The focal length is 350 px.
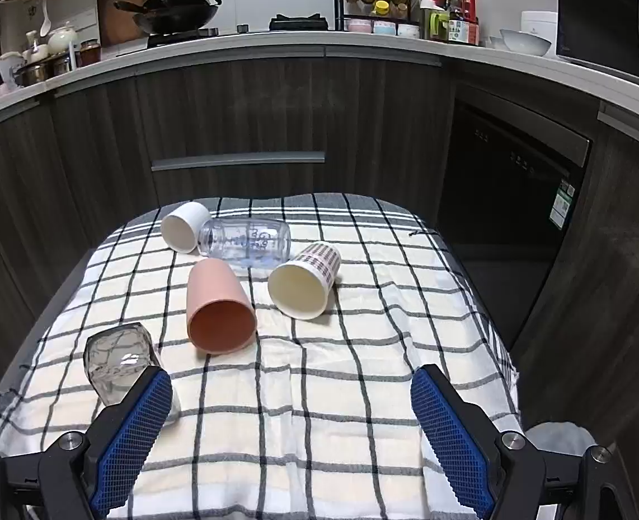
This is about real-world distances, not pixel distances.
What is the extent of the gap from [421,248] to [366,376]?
270mm

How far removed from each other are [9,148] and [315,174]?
1.026m

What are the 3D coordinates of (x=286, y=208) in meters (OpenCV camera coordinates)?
(-0.060, -0.096, 0.638)

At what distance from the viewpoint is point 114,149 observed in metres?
1.003

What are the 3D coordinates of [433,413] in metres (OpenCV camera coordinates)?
(0.034, 0.044, 0.090)

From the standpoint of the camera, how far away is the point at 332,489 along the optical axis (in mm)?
238

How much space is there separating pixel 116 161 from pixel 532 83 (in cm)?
124.6

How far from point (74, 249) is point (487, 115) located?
4.855 feet

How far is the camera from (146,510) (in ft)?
0.668

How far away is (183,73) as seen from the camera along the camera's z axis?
2.899ft

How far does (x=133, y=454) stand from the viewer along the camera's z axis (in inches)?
2.74

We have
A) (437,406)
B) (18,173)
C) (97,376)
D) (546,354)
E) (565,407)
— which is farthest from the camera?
(18,173)

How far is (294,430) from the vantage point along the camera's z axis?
284mm

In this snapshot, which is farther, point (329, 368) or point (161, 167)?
point (161, 167)

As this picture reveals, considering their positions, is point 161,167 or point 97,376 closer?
point 97,376

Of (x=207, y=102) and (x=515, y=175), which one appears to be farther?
(x=207, y=102)

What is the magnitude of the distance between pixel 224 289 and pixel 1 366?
37.46 inches

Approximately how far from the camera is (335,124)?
1.020m

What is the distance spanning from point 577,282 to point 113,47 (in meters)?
1.911

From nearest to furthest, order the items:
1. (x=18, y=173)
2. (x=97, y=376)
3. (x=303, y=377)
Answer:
(x=97, y=376), (x=303, y=377), (x=18, y=173)

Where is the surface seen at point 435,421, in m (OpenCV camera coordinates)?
(0.034, 0.046, 0.088)

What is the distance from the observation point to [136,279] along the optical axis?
1.499 ft

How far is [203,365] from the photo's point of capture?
341 mm
